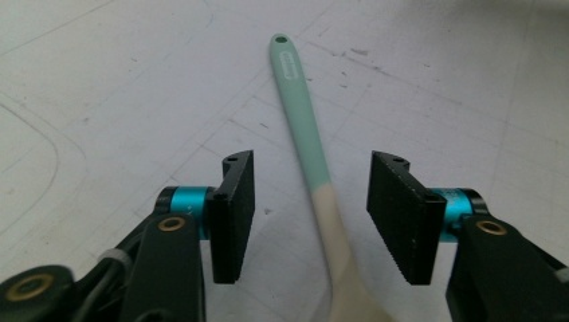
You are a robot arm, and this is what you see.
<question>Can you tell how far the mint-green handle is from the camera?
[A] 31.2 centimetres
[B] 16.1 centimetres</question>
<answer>[B]</answer>
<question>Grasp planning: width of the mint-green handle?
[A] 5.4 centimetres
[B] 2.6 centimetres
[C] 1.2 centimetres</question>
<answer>[C]</answer>
